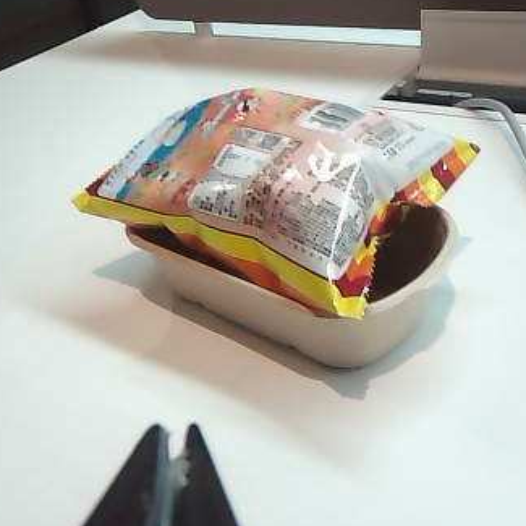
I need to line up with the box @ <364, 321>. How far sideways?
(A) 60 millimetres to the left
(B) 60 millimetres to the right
B

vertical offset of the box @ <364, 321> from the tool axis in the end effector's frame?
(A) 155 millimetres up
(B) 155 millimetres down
B

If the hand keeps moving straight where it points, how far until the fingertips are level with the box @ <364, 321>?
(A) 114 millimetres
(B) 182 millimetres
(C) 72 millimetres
B

